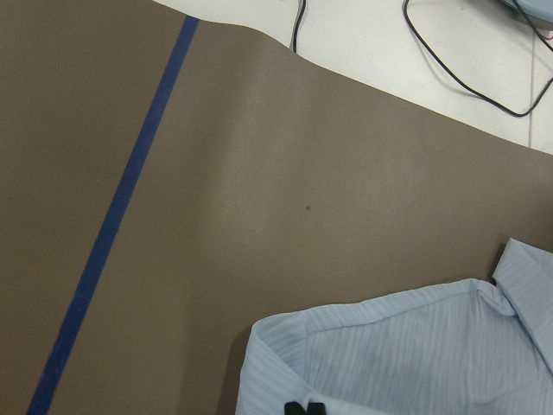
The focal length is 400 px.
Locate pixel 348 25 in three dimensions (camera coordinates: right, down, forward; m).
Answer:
(0.084, -0.216, 0.471)

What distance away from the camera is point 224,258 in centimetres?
25.9

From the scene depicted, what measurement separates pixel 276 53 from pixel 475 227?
0.678 feet

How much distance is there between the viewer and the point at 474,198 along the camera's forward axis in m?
0.325

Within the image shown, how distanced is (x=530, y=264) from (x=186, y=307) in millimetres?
264

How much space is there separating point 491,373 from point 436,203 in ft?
0.422

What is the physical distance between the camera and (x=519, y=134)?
0.499 m

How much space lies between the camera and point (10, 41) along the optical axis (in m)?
0.259

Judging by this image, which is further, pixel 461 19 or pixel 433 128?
pixel 461 19

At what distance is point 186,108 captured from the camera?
0.279 m

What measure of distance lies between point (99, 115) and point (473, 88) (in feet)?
1.435

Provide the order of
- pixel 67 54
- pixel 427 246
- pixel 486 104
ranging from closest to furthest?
pixel 67 54, pixel 427 246, pixel 486 104

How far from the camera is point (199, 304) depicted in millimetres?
248

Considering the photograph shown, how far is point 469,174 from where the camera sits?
1.081 feet

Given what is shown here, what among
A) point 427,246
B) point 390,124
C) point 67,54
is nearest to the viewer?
point 67,54

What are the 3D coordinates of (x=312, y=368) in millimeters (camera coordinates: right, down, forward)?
(22, 100, 254)

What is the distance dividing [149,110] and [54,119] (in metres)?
0.059

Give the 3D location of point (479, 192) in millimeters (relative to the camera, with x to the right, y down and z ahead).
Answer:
(165, -14, 327)

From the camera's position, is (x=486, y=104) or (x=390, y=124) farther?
(x=486, y=104)

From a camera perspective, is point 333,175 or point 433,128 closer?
point 333,175

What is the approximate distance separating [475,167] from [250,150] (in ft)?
0.623

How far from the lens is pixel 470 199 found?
323mm

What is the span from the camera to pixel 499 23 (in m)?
0.540
